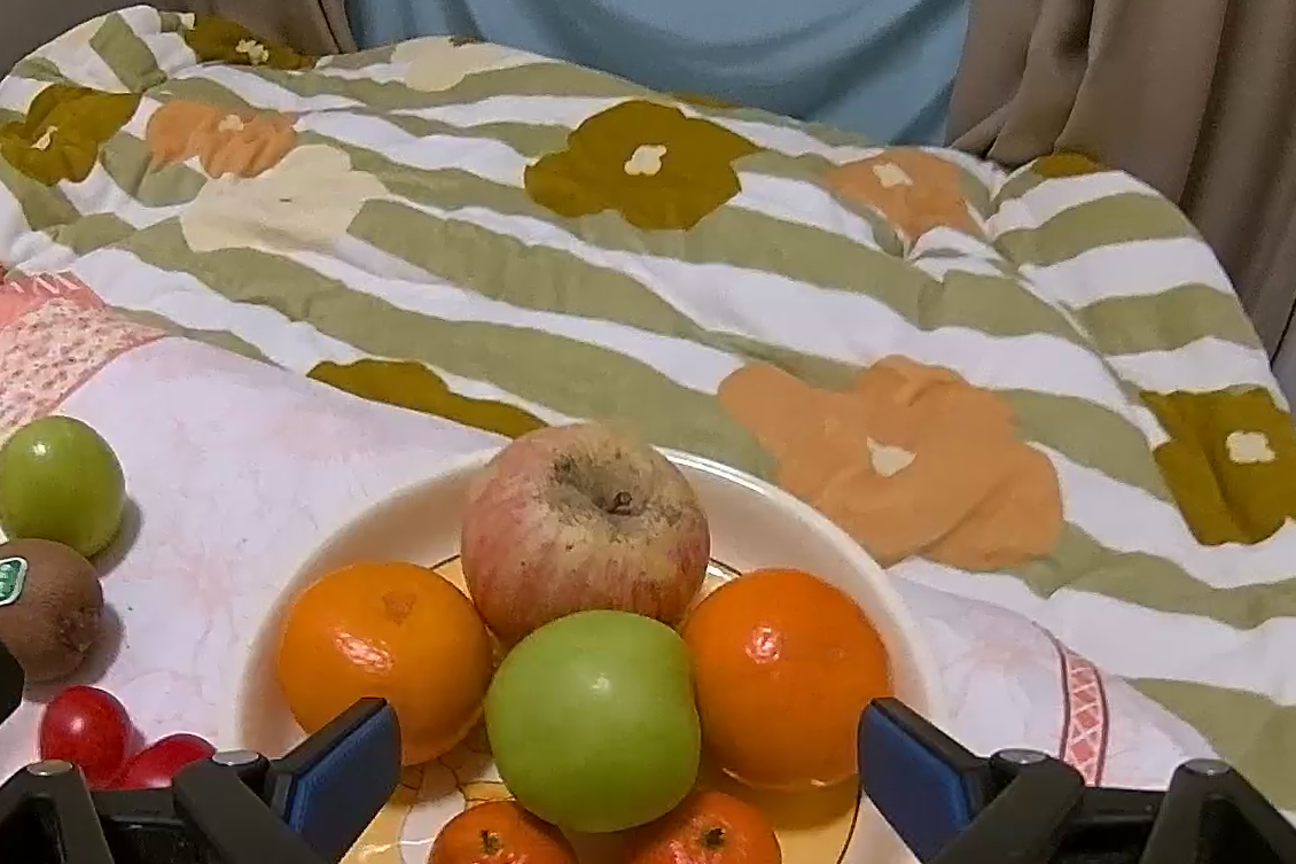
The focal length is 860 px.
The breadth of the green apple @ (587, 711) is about 0.048 m.
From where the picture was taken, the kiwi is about 0.225 m away.
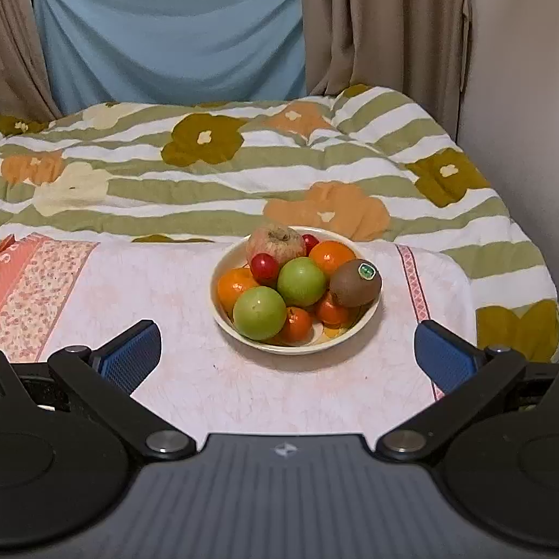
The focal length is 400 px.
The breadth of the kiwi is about 0.055 m.
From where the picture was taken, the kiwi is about 0.405 m away.
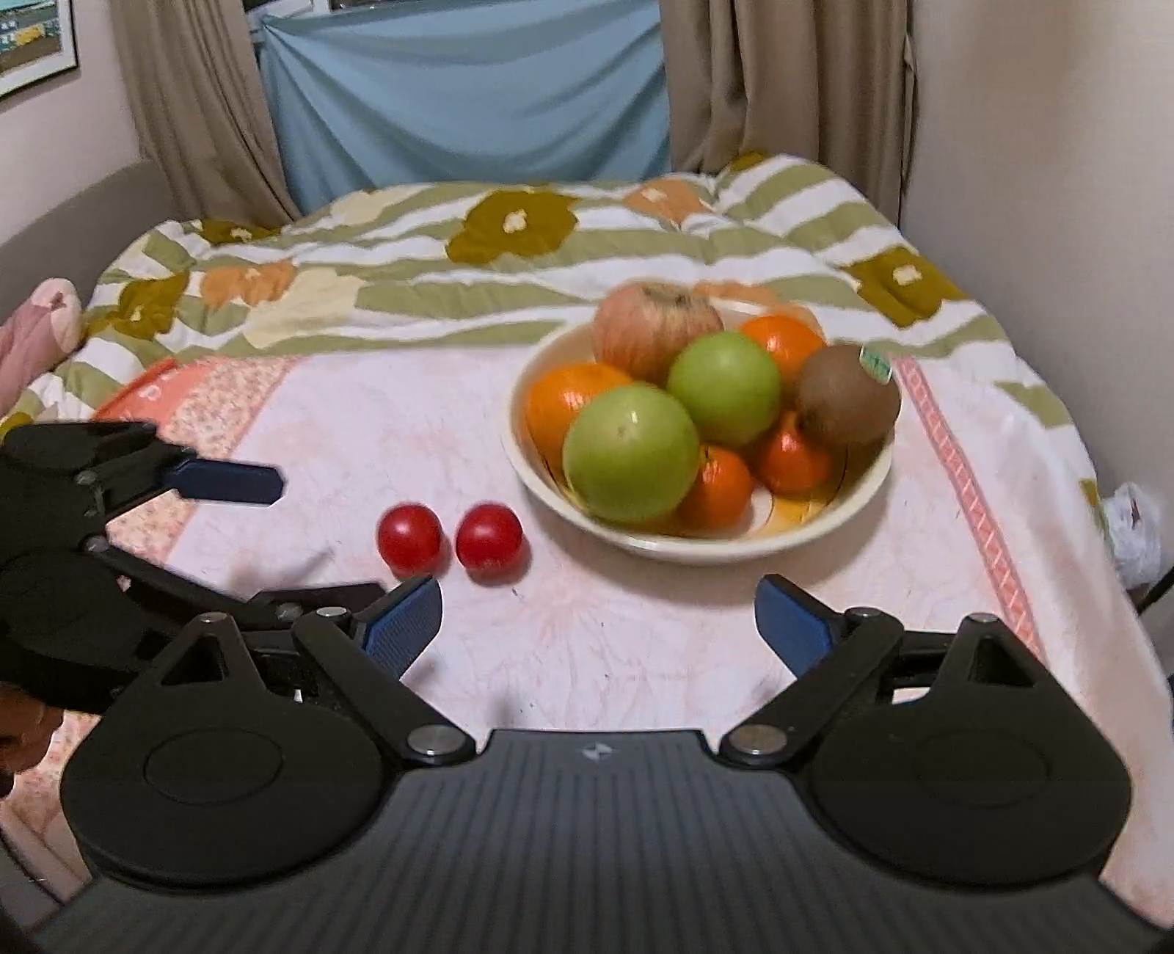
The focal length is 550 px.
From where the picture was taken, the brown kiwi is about 0.213 m away.
